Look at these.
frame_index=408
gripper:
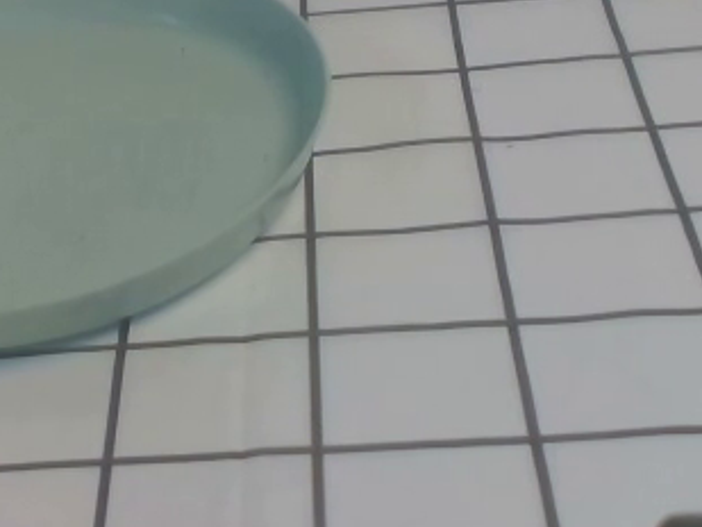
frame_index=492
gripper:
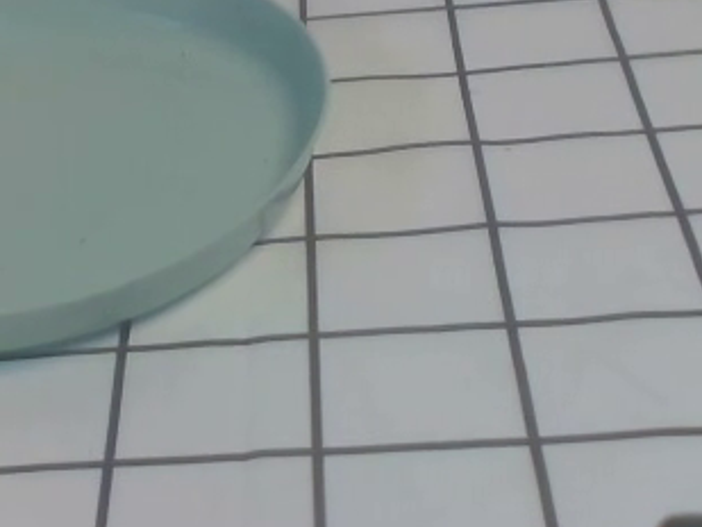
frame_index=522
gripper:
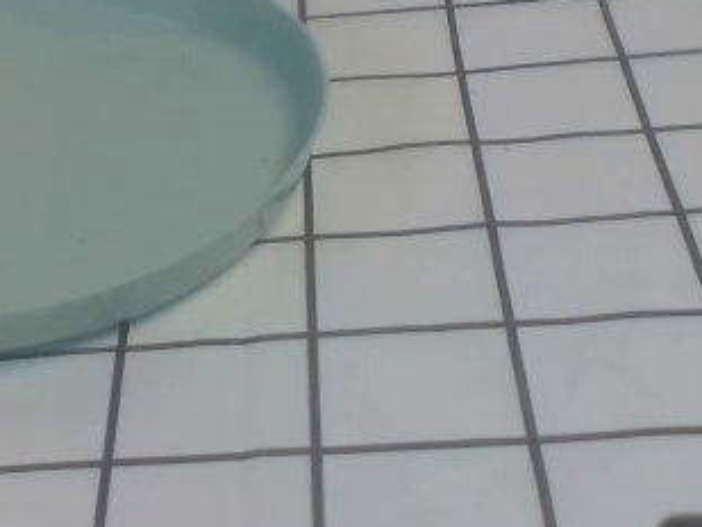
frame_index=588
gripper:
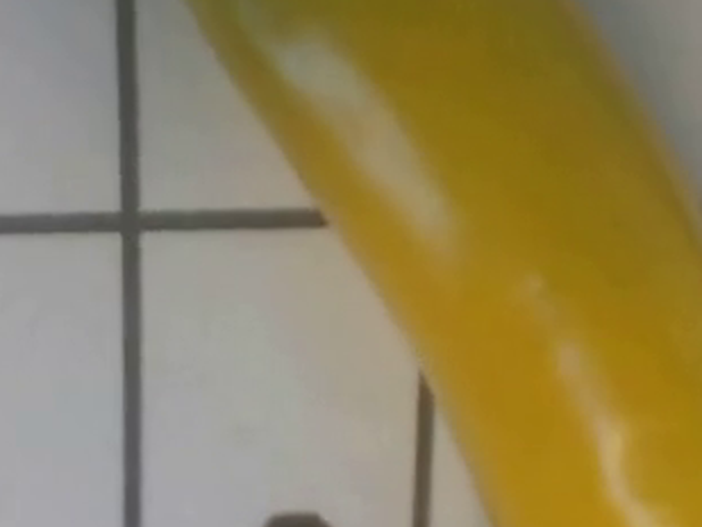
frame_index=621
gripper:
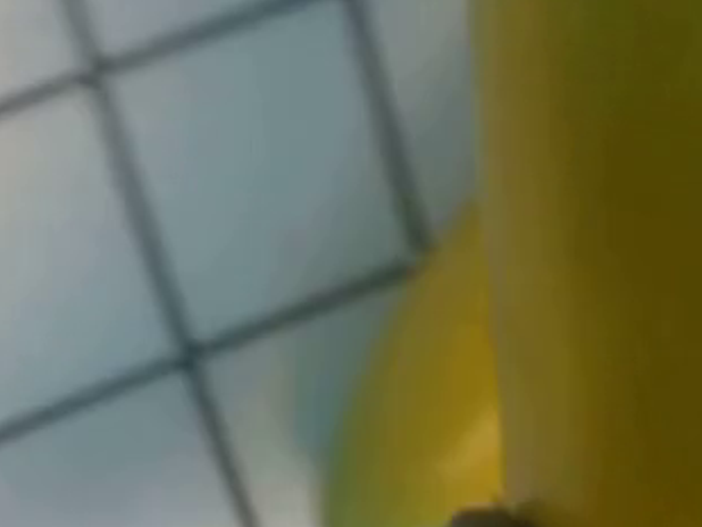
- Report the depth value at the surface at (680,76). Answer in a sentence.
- The distance between the lens and the surface at (680,76) is 3.6 inches.
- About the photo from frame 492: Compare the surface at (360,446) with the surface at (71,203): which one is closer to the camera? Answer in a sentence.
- Out of the surface at (360,446) and the surface at (71,203), closest to the camera is the surface at (360,446).
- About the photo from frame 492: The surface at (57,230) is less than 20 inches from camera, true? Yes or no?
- Yes
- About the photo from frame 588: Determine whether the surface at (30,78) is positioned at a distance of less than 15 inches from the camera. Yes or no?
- Yes
